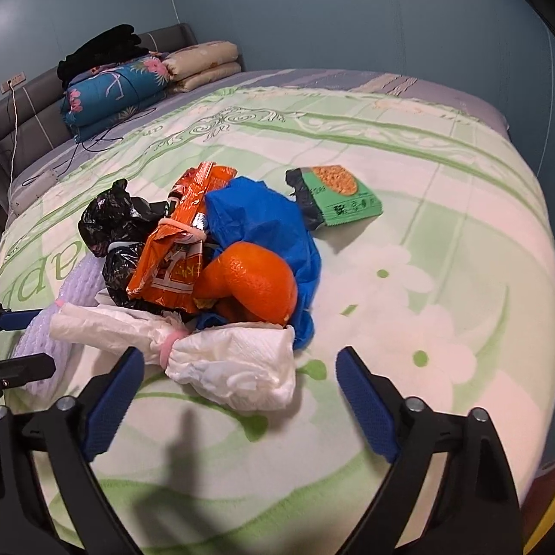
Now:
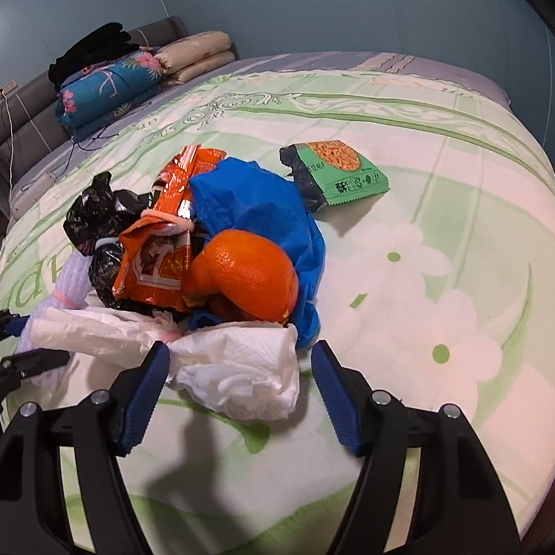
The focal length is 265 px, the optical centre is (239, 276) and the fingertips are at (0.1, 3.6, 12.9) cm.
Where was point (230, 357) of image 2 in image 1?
[233, 354]
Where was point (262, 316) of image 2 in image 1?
[266, 318]
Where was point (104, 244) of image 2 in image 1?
[118, 247]
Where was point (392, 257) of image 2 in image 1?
[381, 274]
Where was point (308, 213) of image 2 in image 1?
[308, 231]
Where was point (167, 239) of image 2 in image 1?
[181, 246]
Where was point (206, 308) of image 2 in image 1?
[213, 310]
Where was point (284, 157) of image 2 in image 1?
[289, 179]
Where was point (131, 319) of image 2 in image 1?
[143, 317]
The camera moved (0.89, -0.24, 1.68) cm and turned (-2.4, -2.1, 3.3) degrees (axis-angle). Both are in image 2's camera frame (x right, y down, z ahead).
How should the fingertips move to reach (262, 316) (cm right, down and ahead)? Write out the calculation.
Match in image 1: (266, 318)
Lens distortion: small
Corrected for the turn = (266, 318) rotated by (2.4, 2.1, -3.3) degrees = (278, 305)
Disparity in x = 278 - 262 = 16 px
Pixels from centre = 278 - 239 = 39 px
Depth = (focal length * move right - pixels from centre * move ahead) / disparity = (265 * 0.89 - 39 * 1.68) / 16 = (235.85 - 65.52) / 16 = 170.33 / 16 = 10.6 cm
Right of the camera = (x - centre x) * depth / focal length = (262 - 239) * 10.6 / 265 = 0.9 cm
Down from the camera = (y - centre y) * depth / focal length = (316 - 276) * 10.6 / 265 = 1.6 cm
Offset = (right, down, depth) - fingertips = (0.9, 1.6, 10.6) - (0.1, 3.6, 12.9) = (0.8, -2.0, -2.3) cm
Between the fingers? no
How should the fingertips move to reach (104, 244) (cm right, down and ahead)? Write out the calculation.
Match in image 1: (118, 247)
Lens distortion: too large to triangulate
Depth by eye ≈ 16.5 cm
Right of the camera ≈ -9.3 cm
Down from the camera ≈ -2.2 cm
Offset = (right, down, depth) - fingertips = (-9.3, -2.2, 16.5) - (0.1, 3.6, 12.9) = (-9.4, -5.8, 3.6) cm
Between the fingers? no
